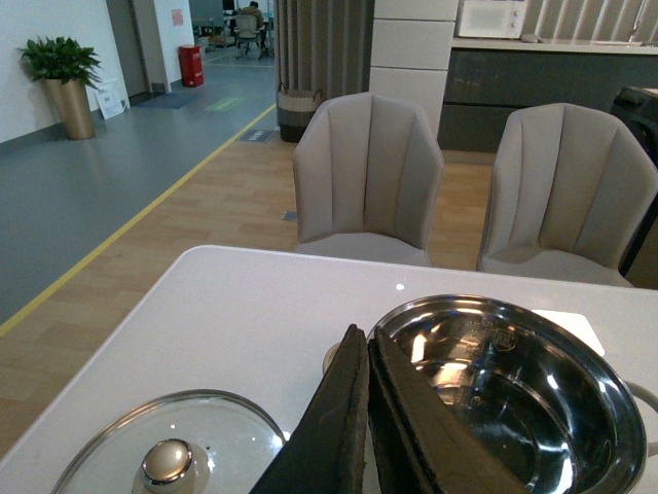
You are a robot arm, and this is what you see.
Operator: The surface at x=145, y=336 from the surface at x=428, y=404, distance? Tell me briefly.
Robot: Just about 63.1 cm.
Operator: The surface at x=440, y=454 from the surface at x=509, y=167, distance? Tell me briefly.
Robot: Just about 133.2 cm.
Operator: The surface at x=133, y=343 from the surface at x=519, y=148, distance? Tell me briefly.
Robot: Just about 117.5 cm.
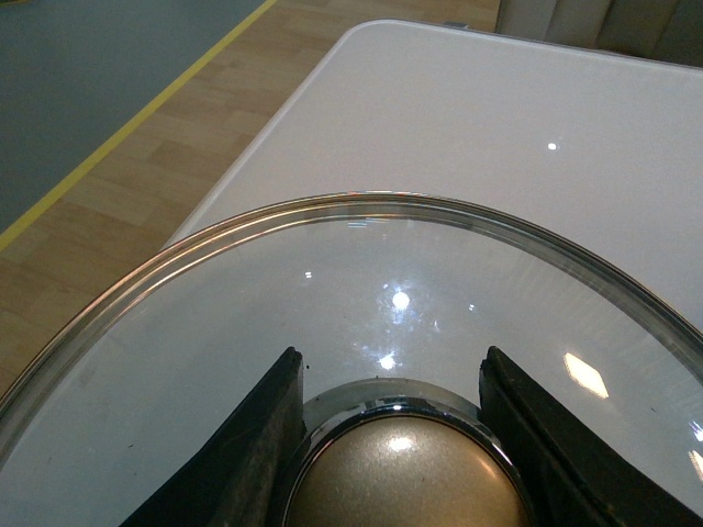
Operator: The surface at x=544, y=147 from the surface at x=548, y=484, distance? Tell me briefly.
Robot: Just about 33.7 cm.
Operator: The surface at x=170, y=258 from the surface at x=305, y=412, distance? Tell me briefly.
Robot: Just about 10.2 cm.
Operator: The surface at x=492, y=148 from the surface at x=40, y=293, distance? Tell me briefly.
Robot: Just about 132.5 cm.
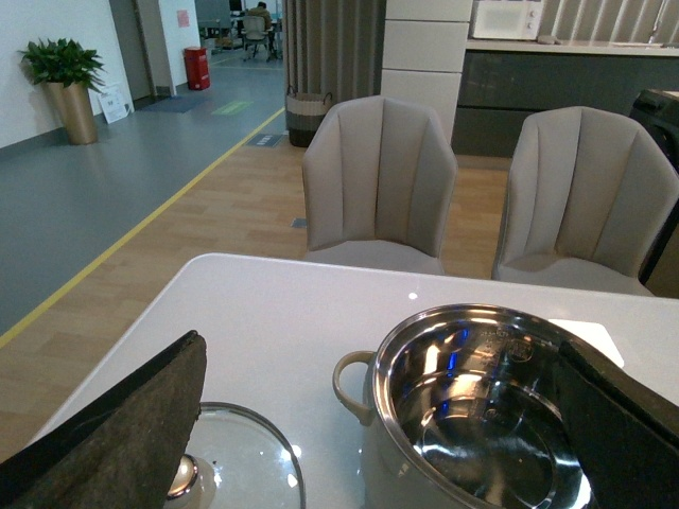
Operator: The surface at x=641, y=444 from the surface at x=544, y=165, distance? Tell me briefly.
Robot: Just about 135.1 cm.
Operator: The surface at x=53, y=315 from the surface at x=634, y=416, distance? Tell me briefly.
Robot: Just about 221.5 cm.
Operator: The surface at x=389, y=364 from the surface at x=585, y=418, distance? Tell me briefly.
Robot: Just about 32.8 cm.
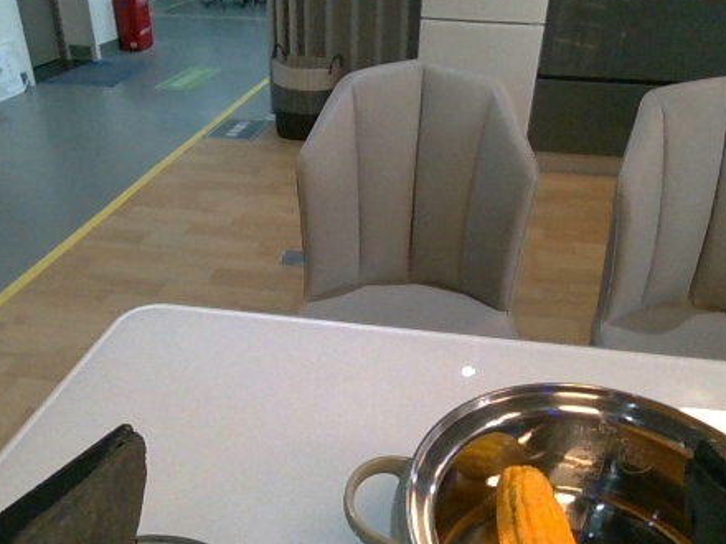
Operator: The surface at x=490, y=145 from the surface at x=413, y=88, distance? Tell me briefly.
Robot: Just about 19.8 cm.
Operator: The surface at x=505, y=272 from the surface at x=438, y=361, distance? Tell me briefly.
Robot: Just about 67.6 cm.
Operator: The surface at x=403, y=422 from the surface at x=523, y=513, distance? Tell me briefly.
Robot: Just about 24.8 cm.
